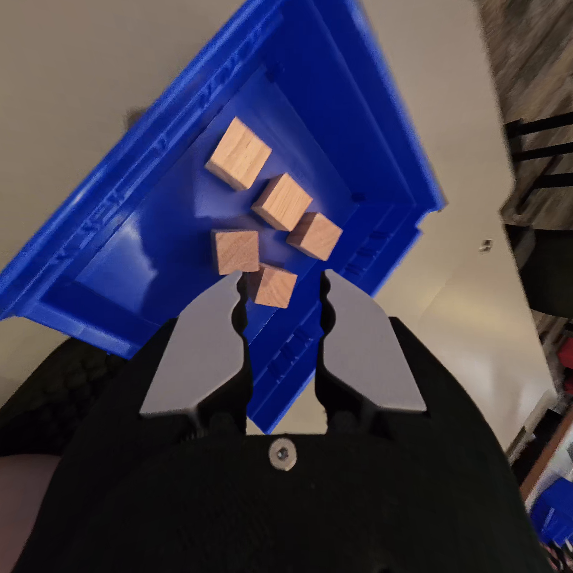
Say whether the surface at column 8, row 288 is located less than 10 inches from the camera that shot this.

yes

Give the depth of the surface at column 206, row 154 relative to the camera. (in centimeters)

22.6

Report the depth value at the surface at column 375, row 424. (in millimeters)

64

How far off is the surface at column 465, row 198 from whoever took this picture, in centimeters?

40.9

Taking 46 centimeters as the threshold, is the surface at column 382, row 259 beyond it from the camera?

no

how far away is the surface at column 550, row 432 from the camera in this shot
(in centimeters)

109.4

